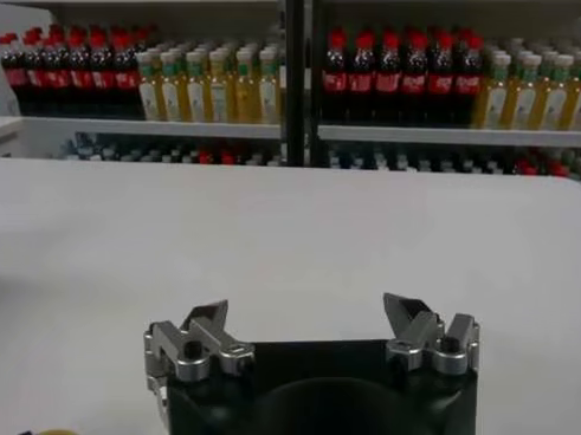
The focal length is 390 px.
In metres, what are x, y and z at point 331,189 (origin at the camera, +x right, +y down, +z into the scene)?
(0.062, -0.042, 0.590)

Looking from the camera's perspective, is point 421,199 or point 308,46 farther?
point 308,46

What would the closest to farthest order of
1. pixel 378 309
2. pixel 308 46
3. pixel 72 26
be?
pixel 378 309, pixel 308 46, pixel 72 26

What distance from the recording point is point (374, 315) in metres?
0.358

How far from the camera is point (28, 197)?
1.904ft

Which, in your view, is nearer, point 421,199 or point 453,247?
point 453,247

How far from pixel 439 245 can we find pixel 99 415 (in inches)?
14.75

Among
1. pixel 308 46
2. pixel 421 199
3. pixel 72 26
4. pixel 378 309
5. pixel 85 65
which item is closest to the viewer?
pixel 378 309

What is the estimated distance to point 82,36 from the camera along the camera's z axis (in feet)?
3.829

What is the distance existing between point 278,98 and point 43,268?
0.825 metres

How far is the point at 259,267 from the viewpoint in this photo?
425 mm

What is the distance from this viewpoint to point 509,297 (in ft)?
1.234

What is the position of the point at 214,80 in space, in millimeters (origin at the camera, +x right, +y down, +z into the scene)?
(-215, -388, 1124)

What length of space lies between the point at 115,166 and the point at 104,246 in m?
0.268

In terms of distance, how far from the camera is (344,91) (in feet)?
3.561

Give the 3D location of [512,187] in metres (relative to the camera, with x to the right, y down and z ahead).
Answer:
(0.340, -0.046, 0.590)

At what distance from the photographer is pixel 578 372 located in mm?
298

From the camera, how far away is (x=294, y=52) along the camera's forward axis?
95.1cm

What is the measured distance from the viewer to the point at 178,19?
133.6 centimetres

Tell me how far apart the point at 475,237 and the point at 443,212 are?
0.065 metres

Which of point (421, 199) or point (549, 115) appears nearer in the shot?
point (421, 199)

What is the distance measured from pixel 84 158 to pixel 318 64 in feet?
2.685

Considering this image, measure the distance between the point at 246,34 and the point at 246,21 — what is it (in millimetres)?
40
